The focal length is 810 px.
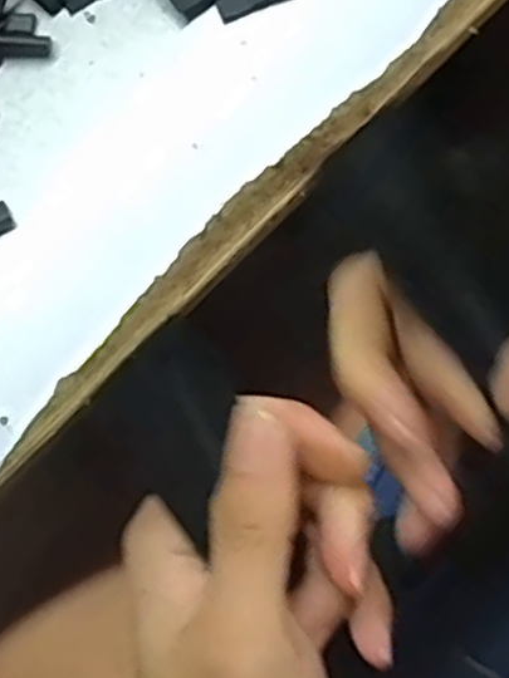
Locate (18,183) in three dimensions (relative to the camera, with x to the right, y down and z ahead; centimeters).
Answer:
(-8.3, -5.4, 27.6)

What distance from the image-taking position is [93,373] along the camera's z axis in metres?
0.271

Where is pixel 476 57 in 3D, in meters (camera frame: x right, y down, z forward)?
(0.192, -0.244, 0.683)

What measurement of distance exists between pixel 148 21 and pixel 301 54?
0.058m

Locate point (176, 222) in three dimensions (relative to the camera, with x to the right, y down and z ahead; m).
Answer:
(-0.027, -0.040, 0.275)

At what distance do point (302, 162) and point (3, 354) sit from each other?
12.0 cm

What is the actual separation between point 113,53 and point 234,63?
4.5cm

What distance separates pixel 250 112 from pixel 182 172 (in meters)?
0.032

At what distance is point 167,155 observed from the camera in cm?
27.8

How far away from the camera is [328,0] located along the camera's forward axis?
0.283 metres

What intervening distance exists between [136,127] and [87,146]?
0.74 inches

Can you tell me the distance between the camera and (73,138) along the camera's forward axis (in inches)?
10.96

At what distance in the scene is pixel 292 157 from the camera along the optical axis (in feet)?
0.913

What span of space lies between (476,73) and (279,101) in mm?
472

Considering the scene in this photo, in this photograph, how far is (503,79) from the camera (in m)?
0.686

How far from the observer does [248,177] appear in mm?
276

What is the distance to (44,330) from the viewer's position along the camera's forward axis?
0.887 feet

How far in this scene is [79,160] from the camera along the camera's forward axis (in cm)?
27.8
